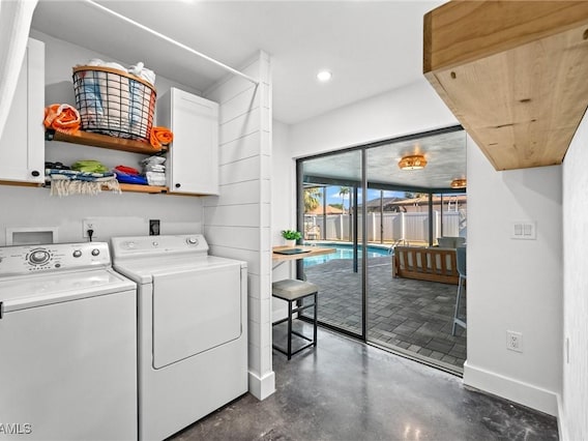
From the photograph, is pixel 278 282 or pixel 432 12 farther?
pixel 278 282

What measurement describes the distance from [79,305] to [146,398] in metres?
0.66

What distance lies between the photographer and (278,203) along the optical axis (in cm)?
348

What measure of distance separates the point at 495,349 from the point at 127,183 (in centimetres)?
292

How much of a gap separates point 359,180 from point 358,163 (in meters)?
0.21

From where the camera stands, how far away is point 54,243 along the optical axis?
1.81 meters

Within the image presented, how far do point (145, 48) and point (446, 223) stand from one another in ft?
11.7

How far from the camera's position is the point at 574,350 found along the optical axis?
118 cm

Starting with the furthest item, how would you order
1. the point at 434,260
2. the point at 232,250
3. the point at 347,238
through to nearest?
the point at 434,260 > the point at 347,238 > the point at 232,250

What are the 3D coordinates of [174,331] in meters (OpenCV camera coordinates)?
(-0.72, 0.67, 1.66)

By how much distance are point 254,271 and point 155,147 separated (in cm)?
117

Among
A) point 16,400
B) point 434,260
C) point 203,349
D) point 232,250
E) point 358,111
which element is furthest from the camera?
point 434,260

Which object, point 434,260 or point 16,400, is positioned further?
point 434,260

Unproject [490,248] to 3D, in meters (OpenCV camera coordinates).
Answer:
(1.46, 0.21, 2.08)

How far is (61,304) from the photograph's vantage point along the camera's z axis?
1289 mm

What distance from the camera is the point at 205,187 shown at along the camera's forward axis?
7.53 ft

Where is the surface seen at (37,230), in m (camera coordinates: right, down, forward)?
(-1.66, 0.06, 1.77)

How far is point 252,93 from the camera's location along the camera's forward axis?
2.14 metres

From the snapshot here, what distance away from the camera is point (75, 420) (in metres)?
1.32

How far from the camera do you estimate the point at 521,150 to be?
1407mm

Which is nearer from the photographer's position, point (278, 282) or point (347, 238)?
point (278, 282)

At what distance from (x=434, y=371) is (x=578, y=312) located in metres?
1.60

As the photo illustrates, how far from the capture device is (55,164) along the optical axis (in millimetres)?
1714
